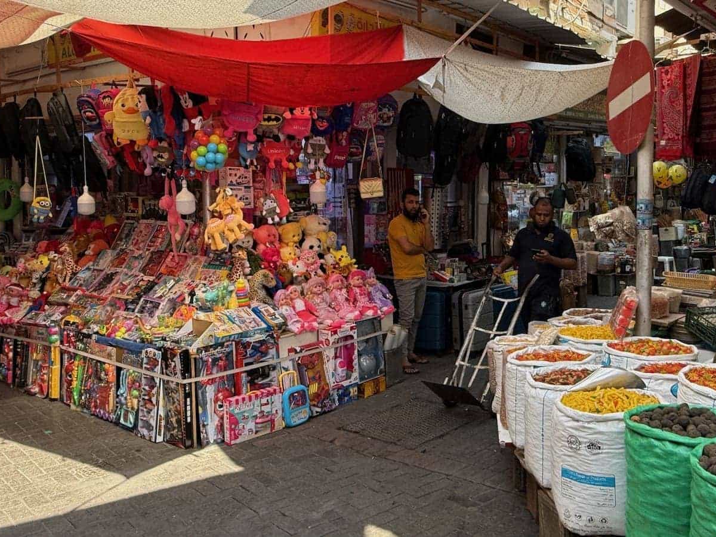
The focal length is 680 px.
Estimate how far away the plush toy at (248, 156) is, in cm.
611.3
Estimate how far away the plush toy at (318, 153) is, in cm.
677.7
